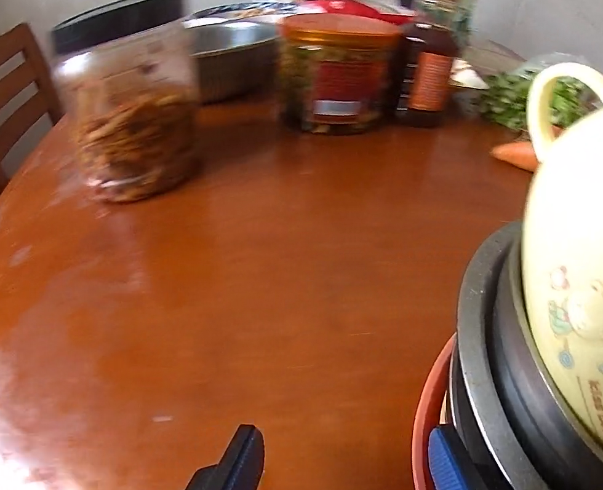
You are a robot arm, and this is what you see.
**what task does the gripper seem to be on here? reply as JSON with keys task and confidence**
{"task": "handling or stacking kitchenware on a table", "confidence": "low"}

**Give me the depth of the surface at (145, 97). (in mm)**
209 mm

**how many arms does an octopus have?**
eight

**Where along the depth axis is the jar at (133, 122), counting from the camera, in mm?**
215 mm

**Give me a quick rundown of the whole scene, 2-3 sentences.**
A glossy reddish-brown wooden table with a clear open area in the middle. Jars, a metal bowl, a dark bottle and some leafy greens sit toward the back, and a pile of dark round cookware with a pale yellow handled item is on the right. Gripper tips show at the bottom edge, and part of a wooden chair is visible at the left.

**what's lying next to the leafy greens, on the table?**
an orange carrot

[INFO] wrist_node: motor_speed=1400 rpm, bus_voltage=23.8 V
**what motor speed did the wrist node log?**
The wrist node logged a motor speed of 1400 rpm.

